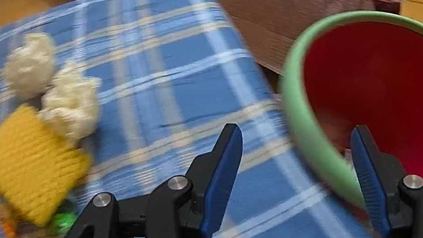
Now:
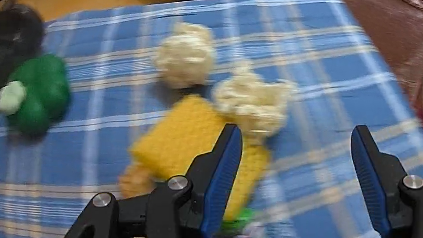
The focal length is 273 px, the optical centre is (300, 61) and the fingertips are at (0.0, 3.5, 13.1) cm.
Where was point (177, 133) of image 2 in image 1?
[3, 143]
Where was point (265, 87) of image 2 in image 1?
[77, 87]
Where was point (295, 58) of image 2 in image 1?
[132, 50]
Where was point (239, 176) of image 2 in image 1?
[51, 181]
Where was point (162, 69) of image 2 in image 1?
[9, 83]
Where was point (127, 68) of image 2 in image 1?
out of view
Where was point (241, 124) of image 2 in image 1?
[55, 128]
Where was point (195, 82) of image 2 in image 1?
[37, 91]
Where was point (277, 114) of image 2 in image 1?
[81, 115]
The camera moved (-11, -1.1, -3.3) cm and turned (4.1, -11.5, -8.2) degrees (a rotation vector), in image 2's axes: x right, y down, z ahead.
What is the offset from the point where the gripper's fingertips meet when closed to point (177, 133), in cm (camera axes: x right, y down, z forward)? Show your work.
Same point in image 1: (3, 143)
Lens distortion: too large to triangulate
Estimated depth ≈ 16.3 cm
Right of the camera ≈ -8.1 cm
Down from the camera ≈ 4.8 cm
From the fingertips = (right, down, depth) - fingertips = (-8.1, 4.8, 16.3) - (0.0, 3.5, 13.1) = (-8.1, 1.3, 3.2) cm
Is that point where the fingertips would close? no
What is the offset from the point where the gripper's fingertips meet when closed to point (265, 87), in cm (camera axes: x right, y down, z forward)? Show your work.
Same point in image 1: (77, 87)
Lens distortion: too large to triangulate
Estimated depth ≈ 21.7 cm
Right of the camera = (x - centre x) · depth / focal length = (265 - 300) · 21.7 / 273 = -2.8 cm
Down from the camera = (y - centre y) · depth / focal length = (87 - 61) · 21.7 / 273 = 2.1 cm
From the fingertips = (right, down, depth) - fingertips = (-2.8, 2.1, 21.7) - (0.0, 3.5, 13.1) = (-2.8, -1.4, 8.6) cm
Is that point where the fingertips would close? no
